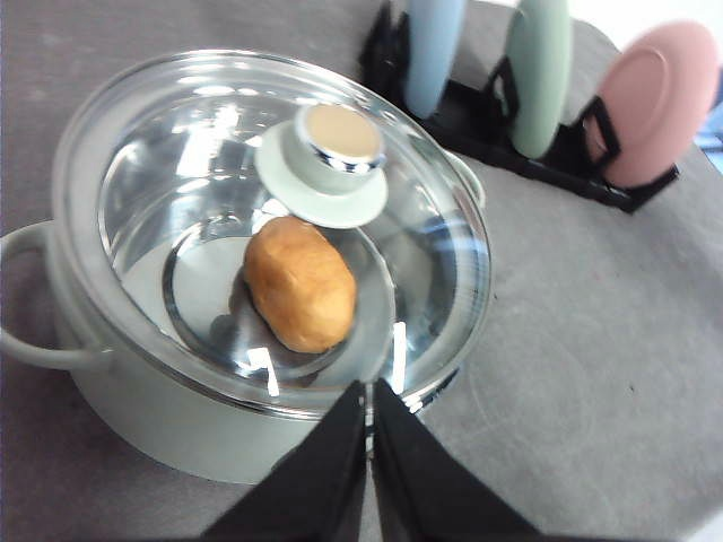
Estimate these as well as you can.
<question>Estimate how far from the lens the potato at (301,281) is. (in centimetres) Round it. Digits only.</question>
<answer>31</answer>
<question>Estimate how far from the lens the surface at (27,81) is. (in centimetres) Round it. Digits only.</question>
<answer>43</answer>
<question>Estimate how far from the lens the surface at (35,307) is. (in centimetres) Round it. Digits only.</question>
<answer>34</answer>
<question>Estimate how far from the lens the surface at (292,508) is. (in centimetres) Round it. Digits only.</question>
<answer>7</answer>
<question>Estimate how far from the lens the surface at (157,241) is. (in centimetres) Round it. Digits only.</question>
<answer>34</answer>
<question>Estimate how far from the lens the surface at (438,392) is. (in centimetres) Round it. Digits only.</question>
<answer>28</answer>
